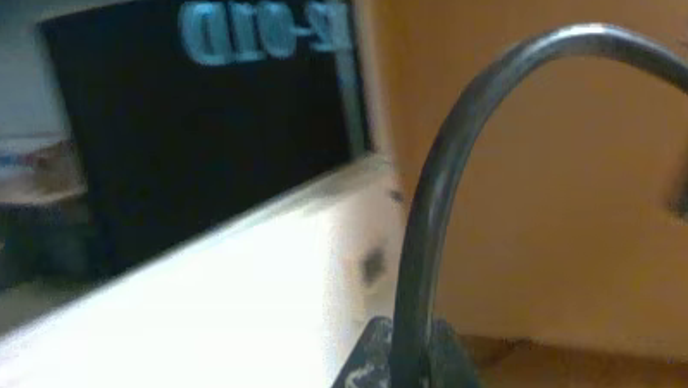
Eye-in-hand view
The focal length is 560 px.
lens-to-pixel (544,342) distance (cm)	108.1
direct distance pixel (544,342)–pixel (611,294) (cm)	17.3
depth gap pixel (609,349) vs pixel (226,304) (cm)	25.3
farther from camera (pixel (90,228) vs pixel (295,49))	pixel (295,49)
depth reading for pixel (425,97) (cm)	106.6
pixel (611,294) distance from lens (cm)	98.4
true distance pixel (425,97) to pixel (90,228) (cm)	63.1
